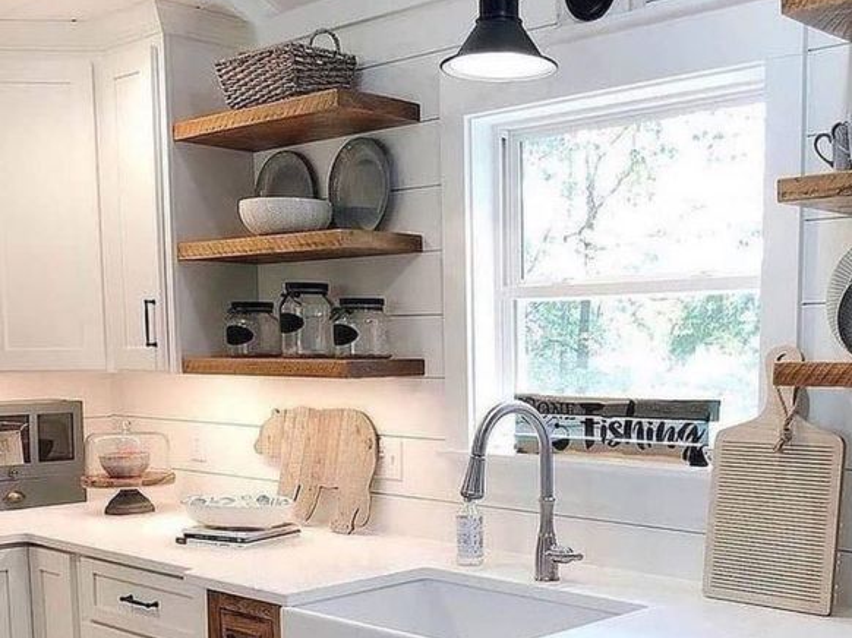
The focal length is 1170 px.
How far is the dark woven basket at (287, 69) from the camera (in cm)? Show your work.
Edges: (218, 83), (355, 56)
Actual size ≈ 37.1 cm
Size in pixels = √((355 - 218)² + (83 - 56)²) = 140 px
Distance from the camera = focal length × actual size / size in pixels = 1170 × 37.1 / 140 = 310.1 cm
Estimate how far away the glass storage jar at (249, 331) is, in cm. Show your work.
Edges: (223, 328), (279, 328)
Actual size ≈ 16.2 cm
Size in pixels = 279 - 223 = 56 px
Distance from the camera = focal length × actual size / size in pixels = 1170 × 16.2 / 56 = 338.5 cm
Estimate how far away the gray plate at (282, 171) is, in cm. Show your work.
Edges: (254, 185), (318, 185)
Actual size ≈ 18.9 cm
Size in pixels = 318 - 254 = 64 px
Distance from the camera = focal length × actual size / size in pixels = 1170 × 18.9 / 64 = 345.5 cm
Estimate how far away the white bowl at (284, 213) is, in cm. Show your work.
Edges: (239, 216), (331, 216)
Actual size ≈ 25.0 cm
Size in pixels = 331 - 239 = 92 px
Distance from the camera = focal length × actual size / size in pixels = 1170 × 25.0 / 92 = 317.9 cm
